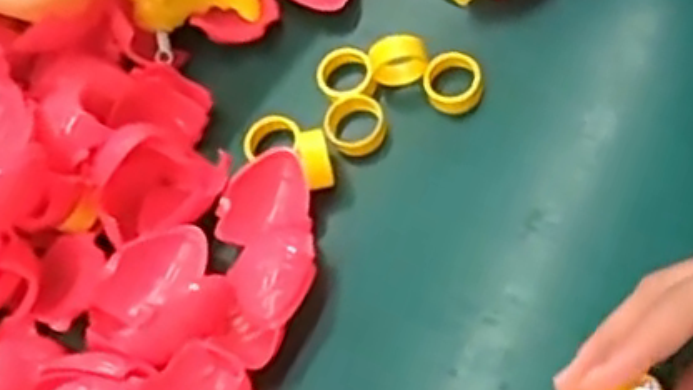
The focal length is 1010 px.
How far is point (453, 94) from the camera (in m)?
0.450
